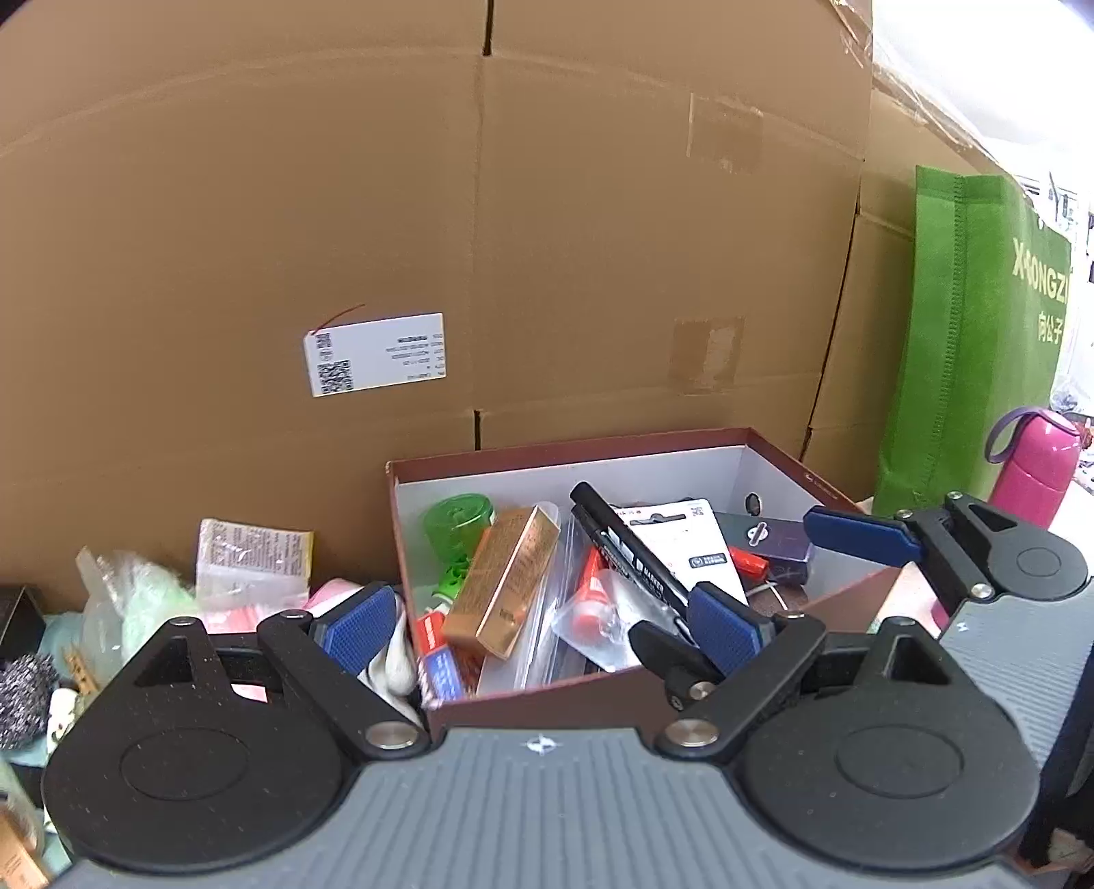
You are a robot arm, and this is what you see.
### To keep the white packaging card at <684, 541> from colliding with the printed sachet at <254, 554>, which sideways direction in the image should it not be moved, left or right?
left

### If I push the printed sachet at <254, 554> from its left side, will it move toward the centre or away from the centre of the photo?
toward the centre

